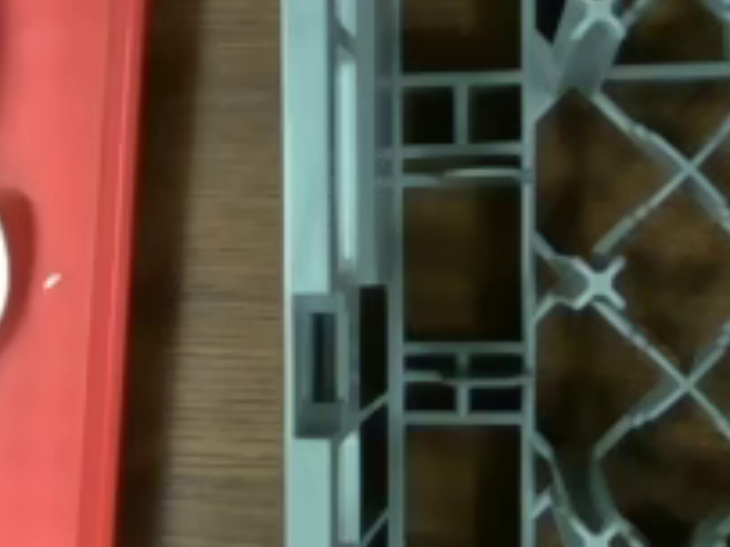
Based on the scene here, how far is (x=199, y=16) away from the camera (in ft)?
1.099

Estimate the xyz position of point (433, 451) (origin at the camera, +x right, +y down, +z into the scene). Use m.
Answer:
(0.018, 0.050, 0.327)

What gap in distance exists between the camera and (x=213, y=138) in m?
0.335

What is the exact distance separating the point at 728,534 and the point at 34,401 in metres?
0.199

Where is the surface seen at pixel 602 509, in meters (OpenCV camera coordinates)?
(0.051, 0.052, 0.258)

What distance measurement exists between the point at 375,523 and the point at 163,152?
0.122m

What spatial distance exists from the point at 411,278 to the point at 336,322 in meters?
0.089

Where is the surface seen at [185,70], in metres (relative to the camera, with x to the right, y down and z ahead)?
(-0.052, -0.058, 0.336)

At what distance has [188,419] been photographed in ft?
1.109

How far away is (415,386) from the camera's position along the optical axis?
32.1 centimetres

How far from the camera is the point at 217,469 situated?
1.106 ft

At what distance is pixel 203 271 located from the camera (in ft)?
1.103

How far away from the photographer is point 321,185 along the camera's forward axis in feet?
0.764

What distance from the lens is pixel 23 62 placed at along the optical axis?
1.116 feet

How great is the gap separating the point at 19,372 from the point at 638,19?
200 mm

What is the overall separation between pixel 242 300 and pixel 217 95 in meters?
0.059

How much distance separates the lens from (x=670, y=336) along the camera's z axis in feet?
1.048

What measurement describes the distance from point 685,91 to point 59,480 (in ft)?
0.680
